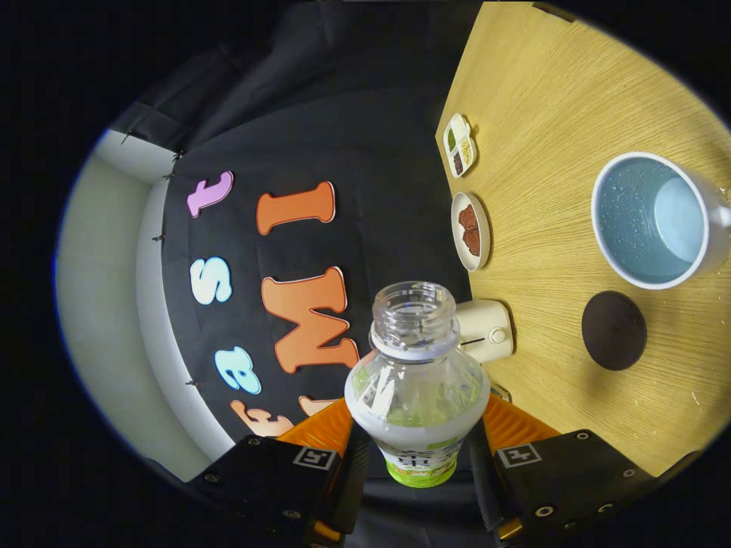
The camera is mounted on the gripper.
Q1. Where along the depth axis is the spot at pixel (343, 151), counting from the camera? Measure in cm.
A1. Its depth is about 72.7 centimetres.

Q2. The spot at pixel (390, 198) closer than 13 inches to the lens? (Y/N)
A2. N

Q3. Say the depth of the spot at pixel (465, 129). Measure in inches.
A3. Maybe 15.1 inches.

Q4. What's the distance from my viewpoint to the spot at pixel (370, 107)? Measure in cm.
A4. Roughly 71.9 centimetres.

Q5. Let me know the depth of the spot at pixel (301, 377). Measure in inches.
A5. Approximately 28.0 inches.

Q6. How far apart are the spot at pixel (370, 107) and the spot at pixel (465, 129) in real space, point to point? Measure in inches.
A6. Around 21.0 inches.

